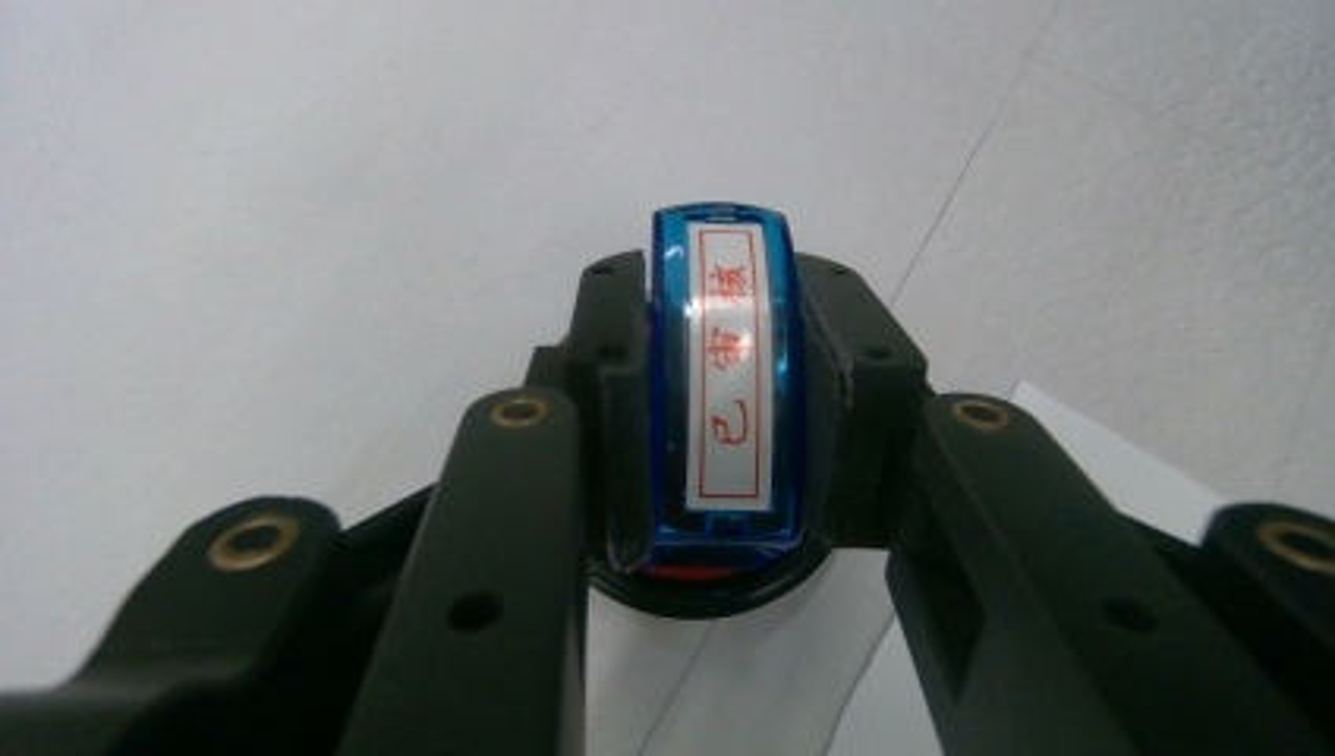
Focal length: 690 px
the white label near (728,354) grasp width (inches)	0.5
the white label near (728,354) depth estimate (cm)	9.8
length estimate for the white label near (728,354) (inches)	1.7
